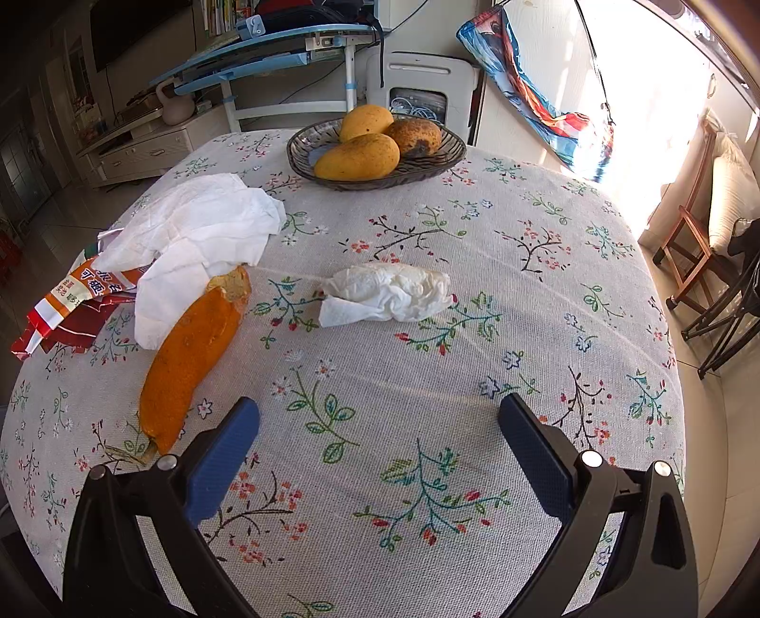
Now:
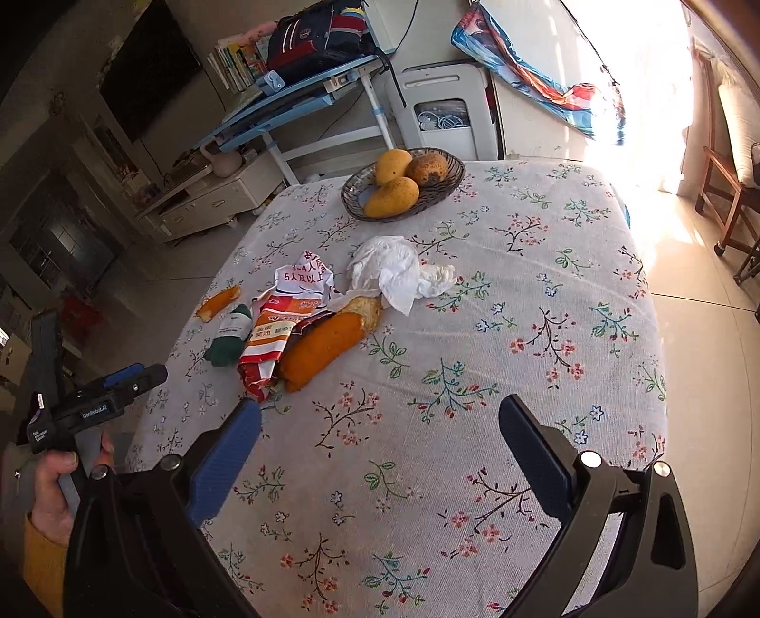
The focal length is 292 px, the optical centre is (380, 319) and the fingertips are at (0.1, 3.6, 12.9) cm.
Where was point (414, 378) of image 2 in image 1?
[368, 470]
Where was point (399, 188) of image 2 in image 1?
[375, 144]
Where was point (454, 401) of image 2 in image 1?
[438, 518]
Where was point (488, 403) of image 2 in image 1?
[493, 521]
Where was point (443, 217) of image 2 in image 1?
[428, 201]
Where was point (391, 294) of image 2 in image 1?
[342, 308]
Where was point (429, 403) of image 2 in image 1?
[393, 517]
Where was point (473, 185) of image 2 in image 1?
[470, 171]
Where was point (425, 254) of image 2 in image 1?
[398, 247]
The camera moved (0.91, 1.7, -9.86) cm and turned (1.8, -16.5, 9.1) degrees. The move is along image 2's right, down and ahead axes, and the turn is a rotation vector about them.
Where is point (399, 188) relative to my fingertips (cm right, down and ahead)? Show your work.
In image 1: (375, 144)
Lens distortion: too large to triangulate
Depth by eye ~ 27.2 cm
Right of the camera ~ 1.9 cm
Down from the camera ~ -13.2 cm
Offset = (right, down, depth) - fingertips = (1.9, -13.2, 27.2) - (0.1, 3.6, 12.9) = (1.8, -16.8, 14.3) cm
Between the fingers? no
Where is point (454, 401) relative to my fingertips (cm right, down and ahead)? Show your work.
In image 1: (438, 518)
Lens distortion: too large to triangulate
Depth by eye ~ 17.1 cm
Right of the camera ~ 4.6 cm
Down from the camera ~ 5.0 cm
Offset = (right, down, depth) - fingertips = (4.6, 5.0, 17.1) - (0.1, 3.6, 12.9) = (4.5, 1.4, 4.2) cm
Between the fingers? no
